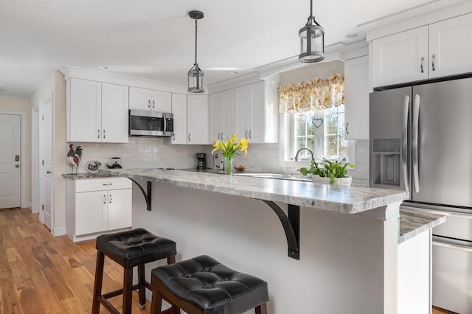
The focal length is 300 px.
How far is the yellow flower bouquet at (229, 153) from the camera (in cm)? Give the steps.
Endpoints: (235, 134), (227, 174)
Actual size ≈ 29.2 cm
Size in pixels = √((235 − 227)² + (174 − 134)²) = 41 px
Distance = focal length × actual size / size in pixels = 300 × 29.2 / 41 = 213.7 cm
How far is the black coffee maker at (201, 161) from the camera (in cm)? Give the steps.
Endpoints: (201, 152), (201, 169)
Actual size ≈ 31.1 cm
Size in pixels = 169 − 152 = 17 px
Distance = focal length × actual size / size in pixels = 300 × 31.1 / 17 = 548.8 cm
